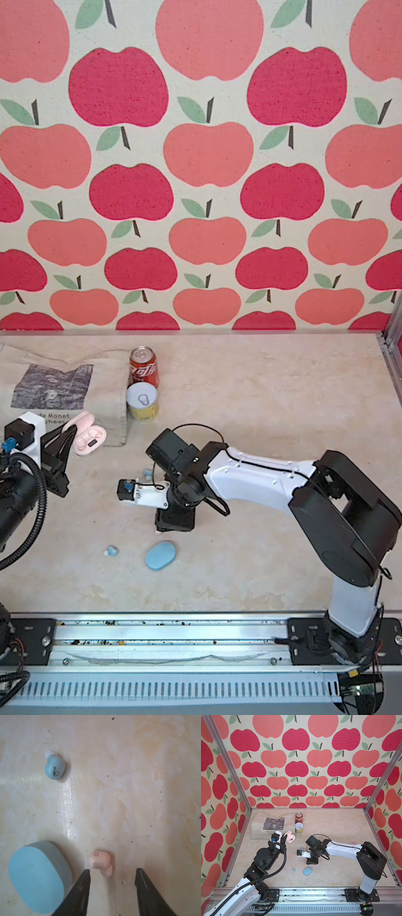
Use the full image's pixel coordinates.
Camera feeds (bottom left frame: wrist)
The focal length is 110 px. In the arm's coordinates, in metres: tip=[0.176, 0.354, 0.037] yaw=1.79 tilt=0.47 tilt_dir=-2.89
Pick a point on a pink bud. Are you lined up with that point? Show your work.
Pink bud: at (99, 860)
Where the gripper would land: (113, 863)
Gap right in the picture ≈ -0.013 m
Gap up in the picture ≈ 0.005 m
Picture right, in the arm's axes = (cos(yaw), sin(yaw)) = (cos(1.79), sin(1.79)) = (-0.217, 0.976)
Picture up, in the arm's axes = (-sin(yaw), cos(yaw)) = (-0.976, -0.217)
Move = gap right * picture right + gap up * picture up = -0.013 * (-0.217, 0.976) + 0.005 * (-0.976, -0.217) = (-0.002, -0.014) m
Target = tip + move = (0.176, 0.354) + (-0.002, -0.014) = (0.174, 0.340) m
Length of the move = sqrt((-0.002)^2 + (-0.014)^2) = 0.014 m
Lined up (within 0.02 m)? 0.014 < 0.02, so yes
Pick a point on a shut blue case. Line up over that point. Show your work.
Shut blue case: at (38, 876)
Where the gripper would land: (113, 863)
Gap right in the picture ≈ -0.063 m
Gap up in the picture ≈ -0.002 m
Picture right, in the arm's axes = (cos(yaw), sin(yaw)) = (cos(1.79), sin(1.79)) = (-0.217, 0.976)
Picture up, in the arm's axes = (-sin(yaw), cos(yaw)) = (-0.976, -0.217)
Move = gap right * picture right + gap up * picture up = -0.063 * (-0.217, 0.976) + (-0.002) * (-0.976, -0.217) = (0.016, -0.061) m
Target = tip + move = (0.176, 0.354) + (0.016, -0.061) = (0.192, 0.293) m
Length of the move = sqrt(0.016^2 + (-0.061)^2) = 0.063 m
Lined up before the move (within 0.02 m)? 0.063 >= 0.02, so no
